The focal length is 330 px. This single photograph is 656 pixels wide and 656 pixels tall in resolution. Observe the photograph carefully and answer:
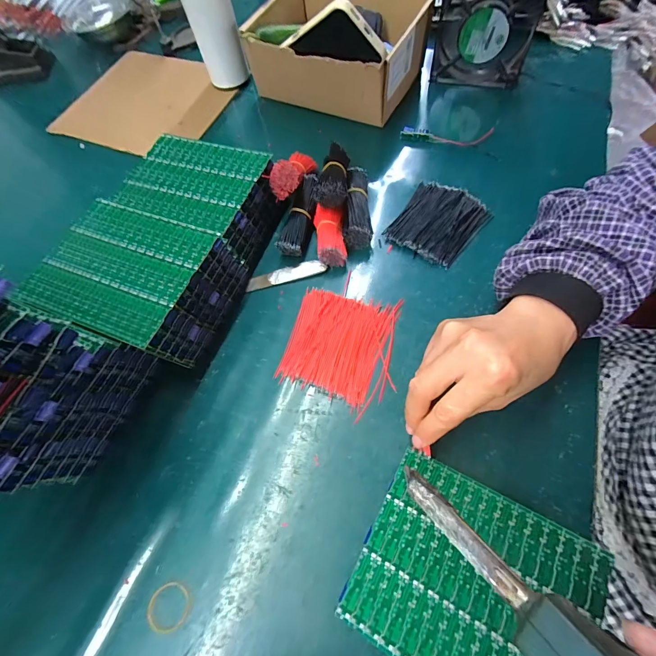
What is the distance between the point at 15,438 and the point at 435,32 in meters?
0.74

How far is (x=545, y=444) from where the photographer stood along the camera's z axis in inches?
10.88

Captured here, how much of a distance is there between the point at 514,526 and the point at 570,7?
689 mm

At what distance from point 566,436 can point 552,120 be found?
425mm

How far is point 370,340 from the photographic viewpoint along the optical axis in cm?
32.7

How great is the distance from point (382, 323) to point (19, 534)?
1.208 feet

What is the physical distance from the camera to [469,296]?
0.34 m

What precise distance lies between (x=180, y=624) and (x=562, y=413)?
342mm

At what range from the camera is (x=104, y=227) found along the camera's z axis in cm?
32.5

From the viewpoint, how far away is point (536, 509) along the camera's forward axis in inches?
10.11

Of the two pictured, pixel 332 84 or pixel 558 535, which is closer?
pixel 558 535

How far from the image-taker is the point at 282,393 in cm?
31.8

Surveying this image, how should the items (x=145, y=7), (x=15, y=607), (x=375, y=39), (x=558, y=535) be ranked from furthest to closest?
(x=145, y=7) > (x=375, y=39) > (x=15, y=607) > (x=558, y=535)

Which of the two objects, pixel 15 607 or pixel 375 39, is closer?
pixel 15 607

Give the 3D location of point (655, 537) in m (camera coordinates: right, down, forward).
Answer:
(0.240, 0.153, 0.244)

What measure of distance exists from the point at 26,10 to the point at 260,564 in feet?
3.59

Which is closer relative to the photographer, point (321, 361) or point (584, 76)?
point (321, 361)

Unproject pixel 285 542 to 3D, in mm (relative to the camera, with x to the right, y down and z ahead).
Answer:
(-33, 170, 264)

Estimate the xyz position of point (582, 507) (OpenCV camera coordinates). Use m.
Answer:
(0.193, 0.136, 0.254)

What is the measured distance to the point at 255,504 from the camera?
0.912ft

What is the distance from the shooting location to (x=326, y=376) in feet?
1.02

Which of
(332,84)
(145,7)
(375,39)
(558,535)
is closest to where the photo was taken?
(558,535)

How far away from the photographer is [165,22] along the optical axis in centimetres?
60.4
